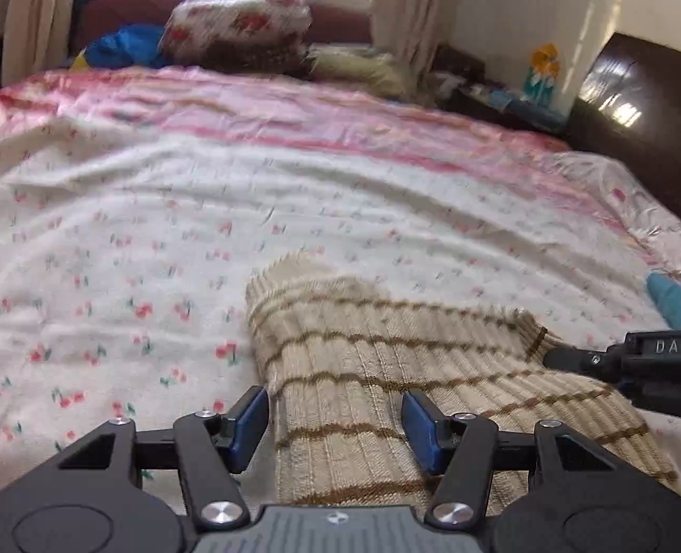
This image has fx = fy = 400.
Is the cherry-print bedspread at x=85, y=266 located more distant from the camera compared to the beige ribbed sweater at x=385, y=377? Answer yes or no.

Yes.

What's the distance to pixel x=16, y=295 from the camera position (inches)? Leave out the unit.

7.6

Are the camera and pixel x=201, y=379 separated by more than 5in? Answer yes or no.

Yes.

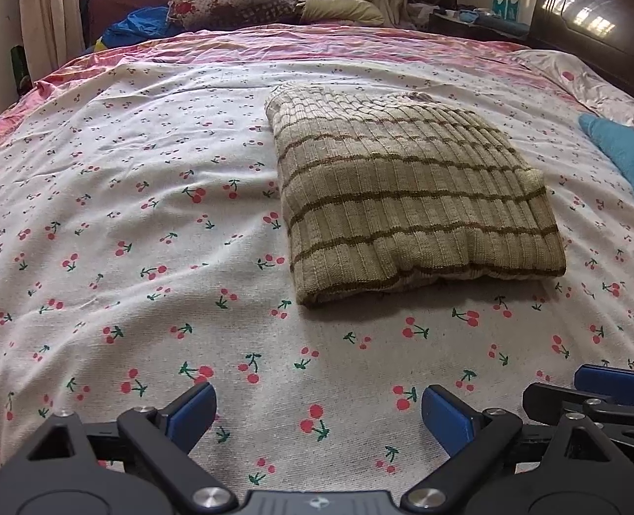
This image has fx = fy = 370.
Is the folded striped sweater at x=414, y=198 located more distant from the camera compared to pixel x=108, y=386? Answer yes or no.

Yes.

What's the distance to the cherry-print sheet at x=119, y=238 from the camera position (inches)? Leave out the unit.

9.6

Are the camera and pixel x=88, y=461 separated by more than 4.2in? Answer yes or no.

No.

